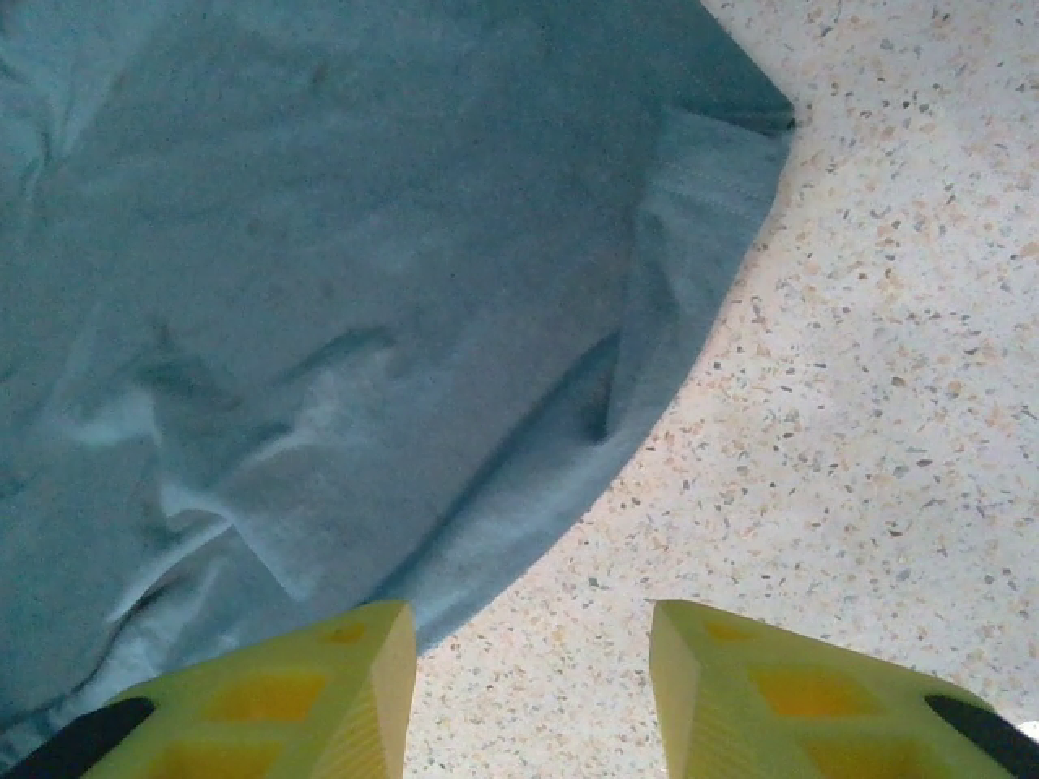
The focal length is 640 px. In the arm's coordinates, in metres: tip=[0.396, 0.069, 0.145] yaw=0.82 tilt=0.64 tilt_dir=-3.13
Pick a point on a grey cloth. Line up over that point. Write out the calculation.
Grey cloth: pixel (366, 275)
Where the gripper would land: (710, 494)
Offset right in the image ≈ -0.142 m
Offset up in the image ≈ 0.085 m
Image right, in the arm's axes = (cos(yaw), sin(yaw)) = (cos(0.82), sin(0.82)) = (0.682, 0.731)
Image up, in the arm's axes = (-sin(yaw), cos(yaw)) = (-0.731, 0.682)
Move = offset right × image right + offset up × image up = -0.142 × (0.682, 0.731) + 0.085 × (-0.731, 0.682) = (-0.159, -0.046) m
New position = tip + move = (0.396, 0.069) + (-0.159, -0.046) = (0.237, 0.023) m
Length of the move = √((-0.159)² + (-0.046)²) = 0.166 m
Lined up to begin with (within 0.02 m)? 0.166 ≥ 0.02, so no
